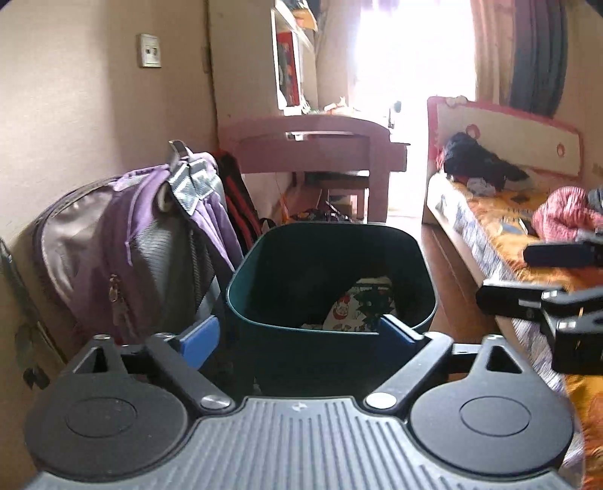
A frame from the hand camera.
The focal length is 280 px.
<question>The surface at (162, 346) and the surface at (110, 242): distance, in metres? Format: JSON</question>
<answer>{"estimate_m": 0.207}</answer>
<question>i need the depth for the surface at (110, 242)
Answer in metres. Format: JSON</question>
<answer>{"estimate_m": 0.233}</answer>
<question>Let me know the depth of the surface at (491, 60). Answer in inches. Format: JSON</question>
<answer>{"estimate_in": 52.4}</answer>
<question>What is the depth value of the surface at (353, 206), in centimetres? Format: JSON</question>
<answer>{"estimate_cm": 215.1}</answer>
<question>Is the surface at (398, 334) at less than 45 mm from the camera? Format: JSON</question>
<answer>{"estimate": false}</answer>
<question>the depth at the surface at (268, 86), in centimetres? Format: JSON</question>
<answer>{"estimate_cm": 71.7}</answer>
